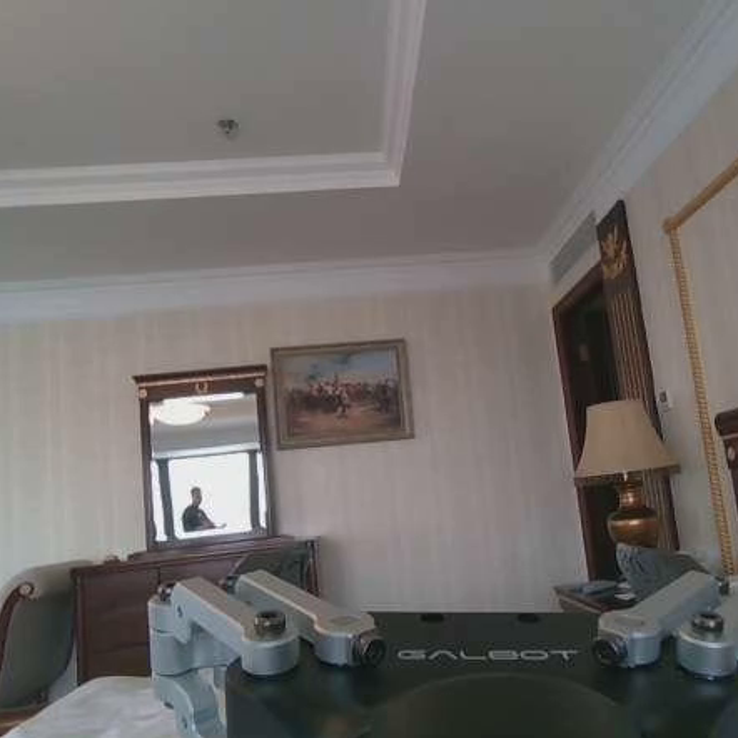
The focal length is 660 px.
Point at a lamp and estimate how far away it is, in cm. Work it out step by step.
Pixel: (625, 446)
Edge pixels: (611, 535), (639, 401)
Apparent span = √((639 - 611)² + (535 - 401)²) = 137 px
True span ≈ 55.3 cm
Distance = focal length × true span / apparent span = 660 × 55.3 / 137 = 266.4 cm
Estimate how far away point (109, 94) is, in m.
2.39
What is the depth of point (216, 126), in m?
2.65
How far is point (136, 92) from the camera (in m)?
2.39
